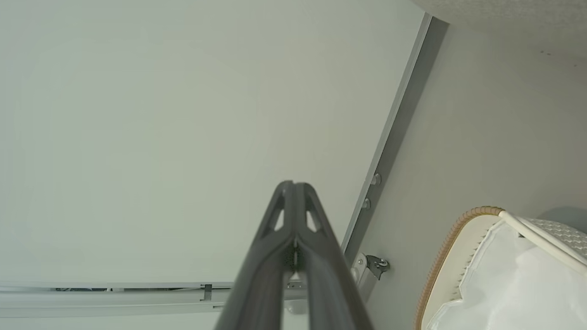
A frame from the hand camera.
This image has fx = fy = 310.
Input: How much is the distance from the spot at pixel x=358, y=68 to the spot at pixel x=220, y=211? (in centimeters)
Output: 49.9
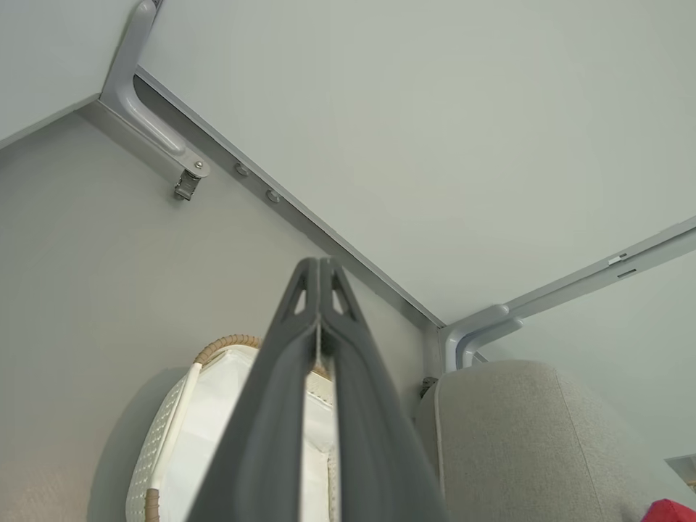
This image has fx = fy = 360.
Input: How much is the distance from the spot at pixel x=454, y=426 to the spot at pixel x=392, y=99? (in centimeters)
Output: 57.7
